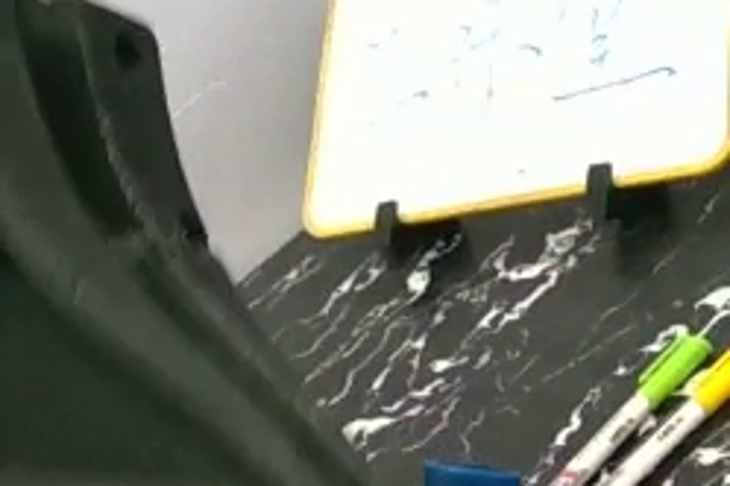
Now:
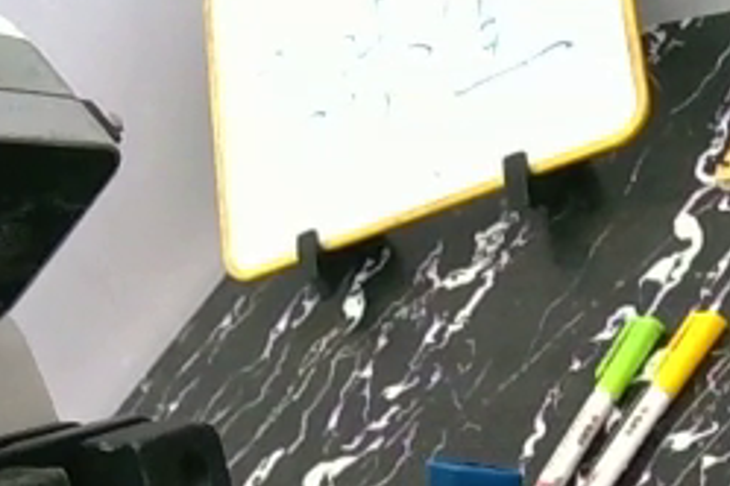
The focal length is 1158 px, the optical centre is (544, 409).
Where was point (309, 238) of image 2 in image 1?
[388, 208]
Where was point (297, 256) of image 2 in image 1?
[374, 223]
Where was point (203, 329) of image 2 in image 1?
[269, 277]
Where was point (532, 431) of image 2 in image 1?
[566, 424]
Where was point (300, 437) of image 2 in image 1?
[343, 392]
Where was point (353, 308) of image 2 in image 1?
[416, 283]
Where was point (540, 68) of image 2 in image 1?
[641, 89]
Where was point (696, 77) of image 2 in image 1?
out of view
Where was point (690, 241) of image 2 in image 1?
out of view
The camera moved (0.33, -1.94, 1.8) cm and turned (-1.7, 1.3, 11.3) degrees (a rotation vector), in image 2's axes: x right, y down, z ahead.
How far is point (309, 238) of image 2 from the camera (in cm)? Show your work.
In image 1: (388, 208)
Lens distortion: small
With the camera's turn undone = (388, 208) rotated by (1.7, -1.3, -11.3) degrees = (320, 209)
Shift in y = 209 - 238 = -29 px
Pixels from centre = 209 - 409 = -200 px
Depth = (focal length × move down - pixels from centre × move ahead) / shift = (1158 × (-1.94) - (-200) × 1.8) / (-29) = (-2246.52 - (-360)) / (-29) = -1886.52 / (-29) = 65.1 cm
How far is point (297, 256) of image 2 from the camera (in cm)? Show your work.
In image 1: (374, 223)
Lens distortion: small
With the camera's turn undone = (374, 223) rotated by (1.7, -1.3, -11.3) degrees = (309, 227)
Shift in y = 227 - 256 = -29 px
Pixels from centre = 227 - 409 = -182 px
Depth = (focal length × move down - pixels from centre × move ahead) / shift = (1158 × (-1.94) - (-182) × 1.8) / (-29) = (-2246.52 - (-327.6)) / (-29) = -1918.92 / (-29) = 66.2 cm
